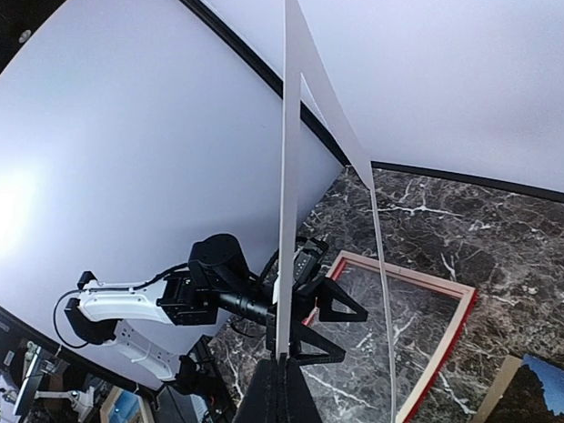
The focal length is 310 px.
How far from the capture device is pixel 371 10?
16.54 inches

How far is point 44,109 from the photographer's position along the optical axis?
1.944ft

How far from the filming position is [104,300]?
0.438 meters

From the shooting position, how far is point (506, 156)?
0.465 m

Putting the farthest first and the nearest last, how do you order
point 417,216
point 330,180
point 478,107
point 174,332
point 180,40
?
1. point 330,180
2. point 174,332
3. point 180,40
4. point 417,216
5. point 478,107

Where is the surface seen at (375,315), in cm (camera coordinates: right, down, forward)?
(17.8, 19.7, 55.5)

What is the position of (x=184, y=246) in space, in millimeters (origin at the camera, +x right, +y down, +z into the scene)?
(-270, 95, 829)

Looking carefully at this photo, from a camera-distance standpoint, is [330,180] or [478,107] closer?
[478,107]

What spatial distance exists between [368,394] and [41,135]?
91.3 cm

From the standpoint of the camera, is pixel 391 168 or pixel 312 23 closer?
pixel 312 23

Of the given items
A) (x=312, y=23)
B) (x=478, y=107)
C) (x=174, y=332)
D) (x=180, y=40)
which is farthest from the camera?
(x=174, y=332)

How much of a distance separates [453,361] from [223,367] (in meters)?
0.583

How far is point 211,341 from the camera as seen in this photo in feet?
2.823

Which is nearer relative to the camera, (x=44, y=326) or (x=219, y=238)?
(x=219, y=238)

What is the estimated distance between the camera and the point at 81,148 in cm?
66.0

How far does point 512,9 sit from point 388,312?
50.5cm

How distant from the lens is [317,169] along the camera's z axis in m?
0.967

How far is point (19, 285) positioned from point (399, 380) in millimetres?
935

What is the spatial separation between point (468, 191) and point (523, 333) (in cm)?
31.7

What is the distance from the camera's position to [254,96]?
0.837 meters

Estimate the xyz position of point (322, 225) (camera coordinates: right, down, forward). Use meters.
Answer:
(0.111, 0.037, 0.850)

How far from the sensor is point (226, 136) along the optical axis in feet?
2.705

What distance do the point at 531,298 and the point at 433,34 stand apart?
42.5 cm
